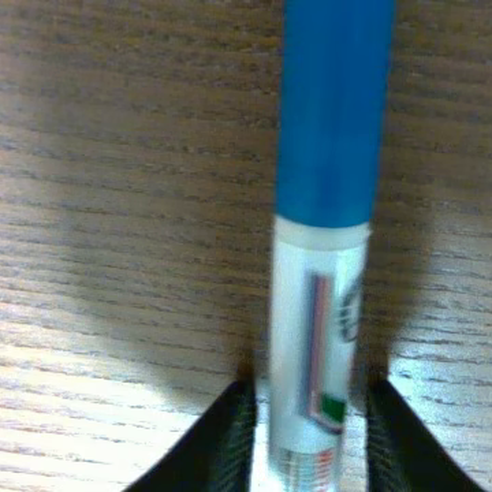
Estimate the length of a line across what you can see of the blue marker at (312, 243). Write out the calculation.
Actual size ~ 1.4 cm
Edges: (274, 241), (365, 246)
Size in pixels = sqrt((365 - 274)**2 + (246 - 241)**2) = 91 px
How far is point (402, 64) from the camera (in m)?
0.071
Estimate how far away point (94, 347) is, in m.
0.093
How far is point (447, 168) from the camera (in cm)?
7.8
